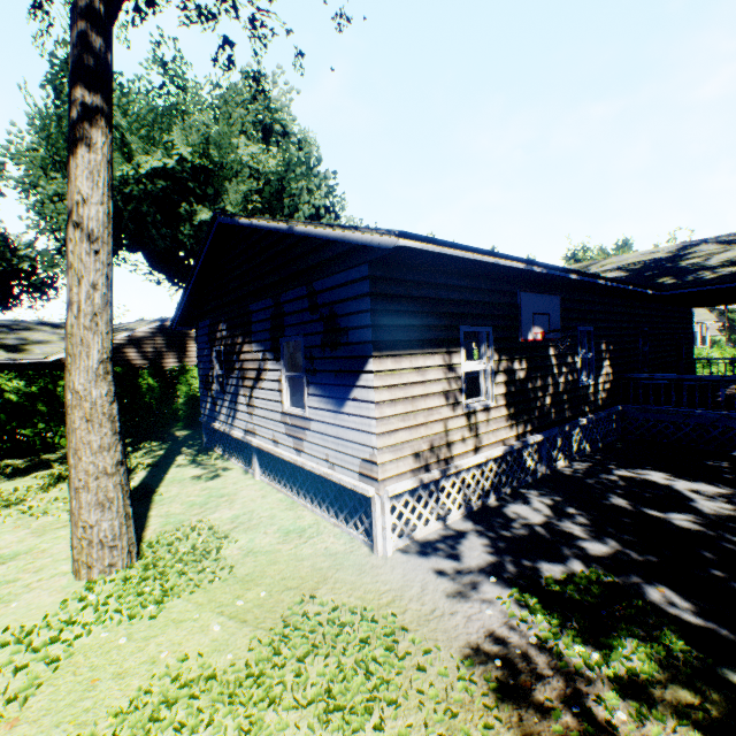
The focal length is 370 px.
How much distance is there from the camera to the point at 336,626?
4293 millimetres

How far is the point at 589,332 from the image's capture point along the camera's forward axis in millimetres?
10531

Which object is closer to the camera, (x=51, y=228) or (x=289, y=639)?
(x=289, y=639)

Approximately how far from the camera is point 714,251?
466 inches

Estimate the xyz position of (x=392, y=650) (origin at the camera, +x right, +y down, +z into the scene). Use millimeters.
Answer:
(261, 2982, 3887)

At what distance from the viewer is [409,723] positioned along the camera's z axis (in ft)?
10.2

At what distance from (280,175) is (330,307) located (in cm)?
2482

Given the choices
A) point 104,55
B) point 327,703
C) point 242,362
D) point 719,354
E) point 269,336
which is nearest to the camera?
point 327,703

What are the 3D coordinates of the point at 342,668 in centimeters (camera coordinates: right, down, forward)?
(-26, 298, 365)

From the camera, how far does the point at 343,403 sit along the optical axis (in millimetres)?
6191

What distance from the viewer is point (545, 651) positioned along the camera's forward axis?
3.80 meters

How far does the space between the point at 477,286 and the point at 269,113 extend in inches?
1365

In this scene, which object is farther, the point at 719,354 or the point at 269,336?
the point at 719,354

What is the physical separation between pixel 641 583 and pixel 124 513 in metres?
7.42

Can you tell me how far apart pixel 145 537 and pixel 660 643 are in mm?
7614

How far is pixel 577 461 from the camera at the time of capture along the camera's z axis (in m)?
9.73

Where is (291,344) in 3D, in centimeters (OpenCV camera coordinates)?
(-325, -100, 1562)

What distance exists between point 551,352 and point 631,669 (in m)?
6.67

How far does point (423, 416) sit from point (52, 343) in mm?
21157

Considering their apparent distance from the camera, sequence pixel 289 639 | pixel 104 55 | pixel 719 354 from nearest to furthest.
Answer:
pixel 289 639
pixel 104 55
pixel 719 354

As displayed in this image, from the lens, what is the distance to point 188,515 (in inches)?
297

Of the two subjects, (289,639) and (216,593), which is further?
(216,593)

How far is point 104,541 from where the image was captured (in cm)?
550
